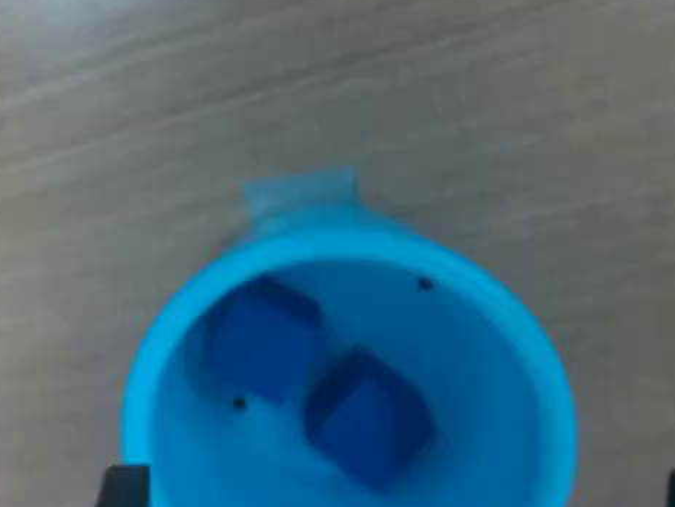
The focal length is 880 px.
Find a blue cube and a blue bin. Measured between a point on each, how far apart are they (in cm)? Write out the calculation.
Blue cube: at (265, 336), depth ~ 24.6 cm
Blue bin: at (232, 458), depth ~ 25.7 cm
Gap in the image plane ~ 3.8 cm
Depth gap = 25.7 - 24.6 = 1.1 cm
Distance = sqrt(gap in the image plane**2 + depth gap**2) = sqrt(3.8**2 + 1.1**2) = 4.0 cm
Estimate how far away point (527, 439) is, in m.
0.203
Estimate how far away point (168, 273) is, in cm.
27.0
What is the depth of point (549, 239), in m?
0.259
